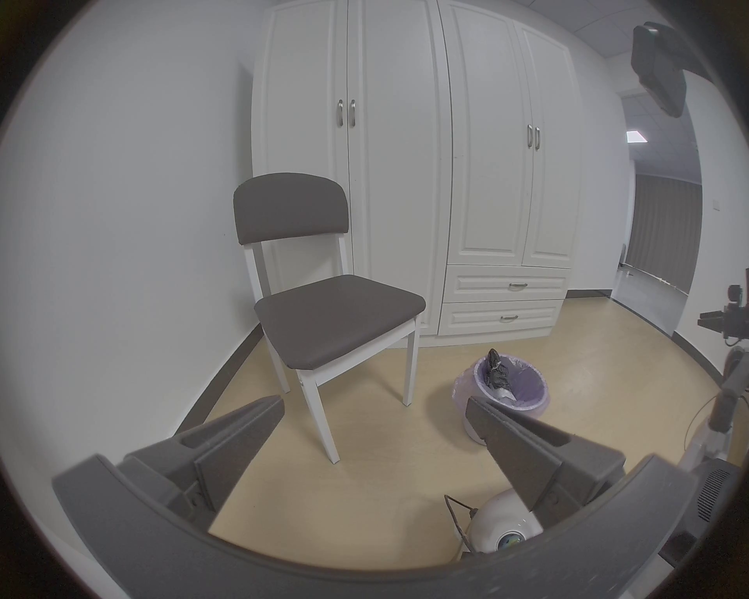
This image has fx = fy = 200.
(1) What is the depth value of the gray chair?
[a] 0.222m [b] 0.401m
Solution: [b]
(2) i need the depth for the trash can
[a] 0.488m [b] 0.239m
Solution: [a]
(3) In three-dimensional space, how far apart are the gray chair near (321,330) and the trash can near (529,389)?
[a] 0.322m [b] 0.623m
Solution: [b]
